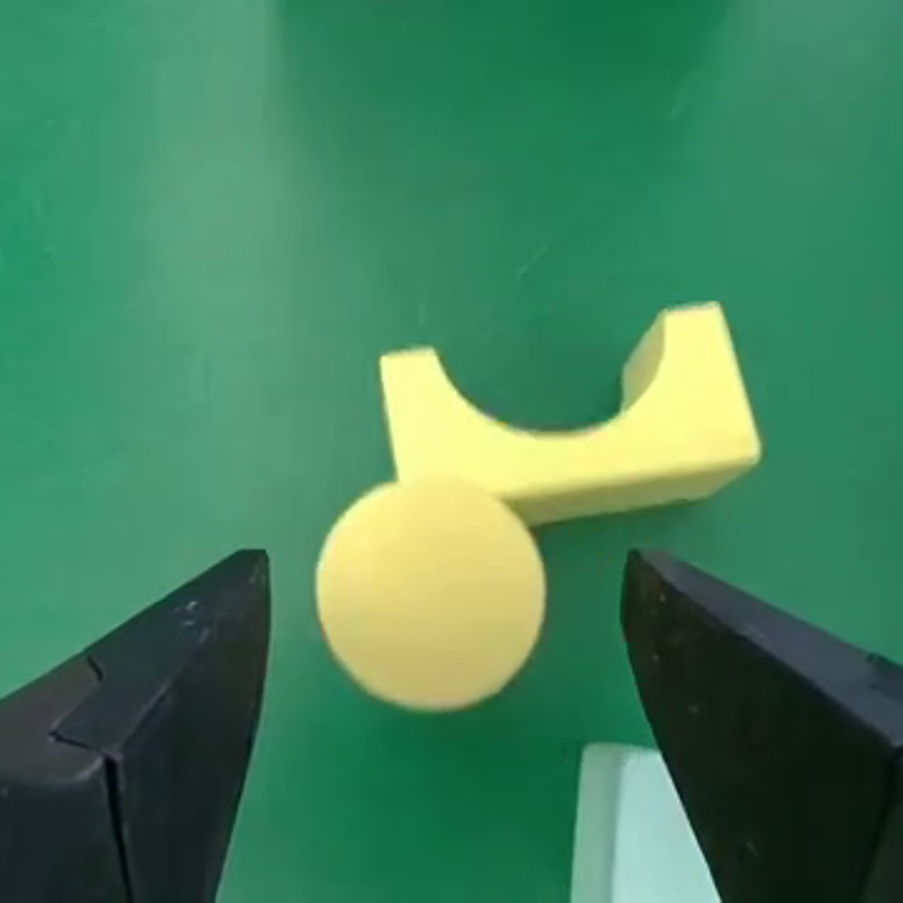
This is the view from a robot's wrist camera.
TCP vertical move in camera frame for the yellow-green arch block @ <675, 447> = up
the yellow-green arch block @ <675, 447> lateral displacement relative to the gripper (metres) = right: 0.04
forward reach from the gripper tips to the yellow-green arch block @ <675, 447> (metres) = 0.03
